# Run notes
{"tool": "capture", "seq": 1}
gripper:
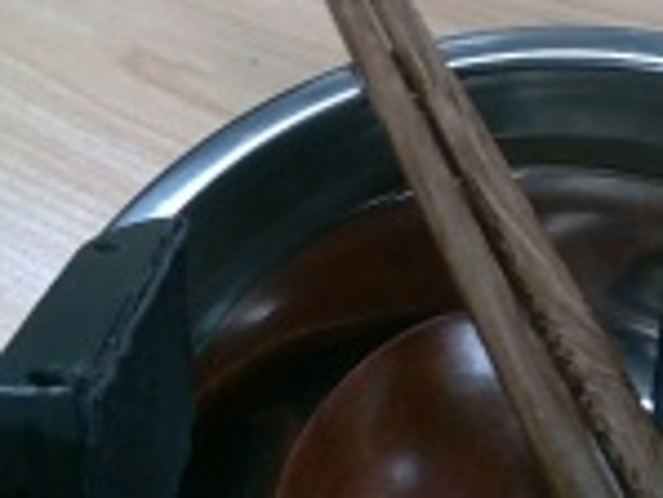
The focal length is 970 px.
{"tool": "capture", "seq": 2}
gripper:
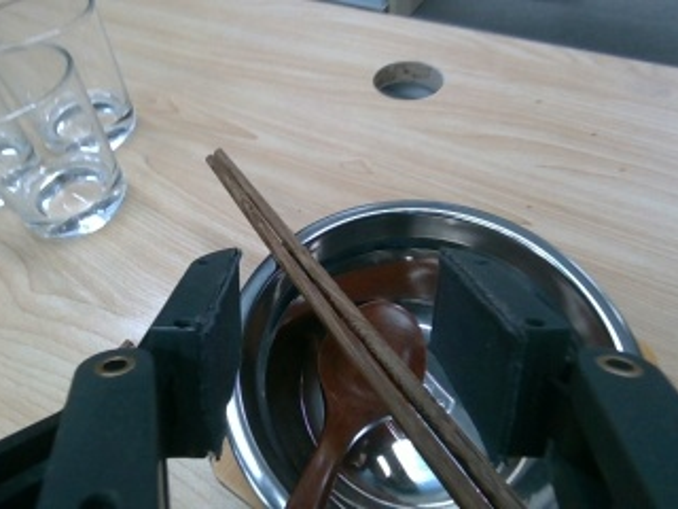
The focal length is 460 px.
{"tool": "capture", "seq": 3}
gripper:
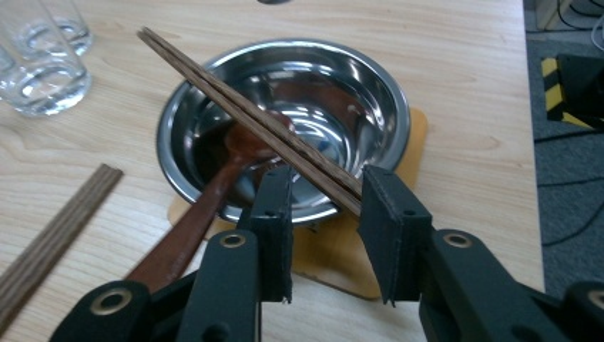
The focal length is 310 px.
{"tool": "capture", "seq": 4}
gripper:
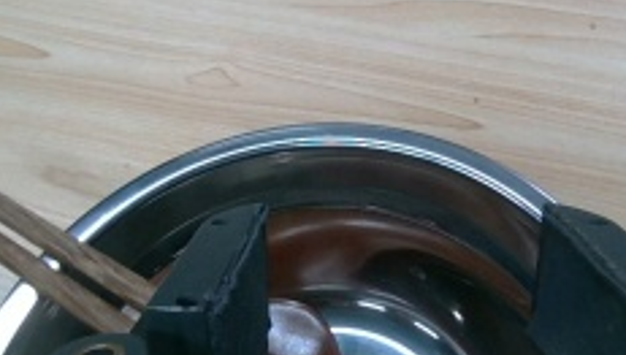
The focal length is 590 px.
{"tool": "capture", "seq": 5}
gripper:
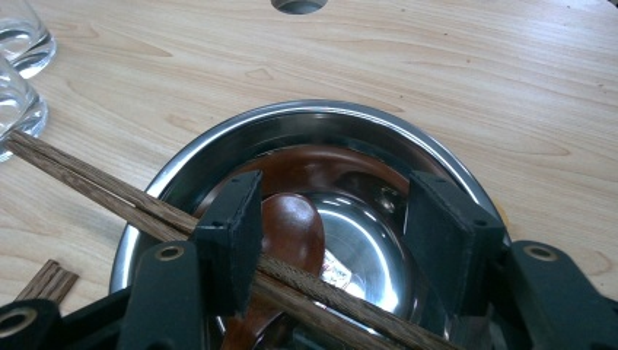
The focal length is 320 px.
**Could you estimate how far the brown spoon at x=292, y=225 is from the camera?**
Looks like 5.6 inches.

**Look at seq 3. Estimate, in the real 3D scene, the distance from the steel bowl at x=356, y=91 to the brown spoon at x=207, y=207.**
Around 4.7 inches.

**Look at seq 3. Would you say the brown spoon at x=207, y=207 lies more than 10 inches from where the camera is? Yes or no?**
No.

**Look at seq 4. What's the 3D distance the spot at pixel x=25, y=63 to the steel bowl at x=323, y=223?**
I get 6.6 inches.

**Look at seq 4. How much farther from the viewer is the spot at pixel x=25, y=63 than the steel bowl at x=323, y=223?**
Something like 4.0 inches.

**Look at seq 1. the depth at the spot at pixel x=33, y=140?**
Somewhere near 8.1 inches.

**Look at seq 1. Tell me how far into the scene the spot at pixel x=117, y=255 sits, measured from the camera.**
Roughly 3.6 inches.

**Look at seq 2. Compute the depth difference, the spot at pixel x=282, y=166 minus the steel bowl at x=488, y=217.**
About 3.9 inches.

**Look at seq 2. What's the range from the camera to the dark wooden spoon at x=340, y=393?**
Depth: 6.4 inches.

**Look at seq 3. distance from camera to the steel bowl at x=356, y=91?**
The steel bowl at x=356, y=91 sits about 7.7 inches away.

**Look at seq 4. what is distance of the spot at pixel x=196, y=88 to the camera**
Roughly 9.1 inches.

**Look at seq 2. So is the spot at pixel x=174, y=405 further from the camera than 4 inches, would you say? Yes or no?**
No.

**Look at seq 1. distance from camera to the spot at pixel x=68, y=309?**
3.2 inches from the camera.

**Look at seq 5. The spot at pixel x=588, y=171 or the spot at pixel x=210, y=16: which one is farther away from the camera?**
The spot at pixel x=210, y=16 sits farther back.

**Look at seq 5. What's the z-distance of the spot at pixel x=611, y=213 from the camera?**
I'd estimate 6.5 inches.

